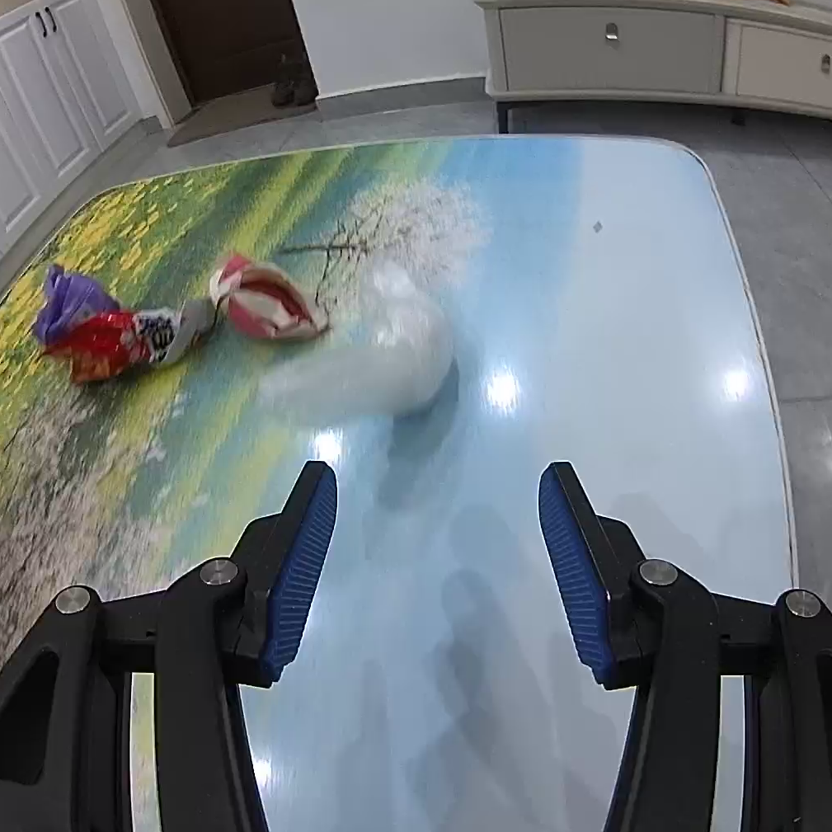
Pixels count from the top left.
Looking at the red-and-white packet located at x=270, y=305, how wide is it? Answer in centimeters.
3.4 cm
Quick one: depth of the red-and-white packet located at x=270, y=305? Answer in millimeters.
220 mm
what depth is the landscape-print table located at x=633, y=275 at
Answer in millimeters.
228 mm
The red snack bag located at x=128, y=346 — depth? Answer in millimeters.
226 mm
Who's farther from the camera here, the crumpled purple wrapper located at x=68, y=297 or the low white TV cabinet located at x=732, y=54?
the low white TV cabinet
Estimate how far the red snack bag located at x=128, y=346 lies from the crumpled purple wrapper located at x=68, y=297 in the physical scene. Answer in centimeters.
5.3 cm
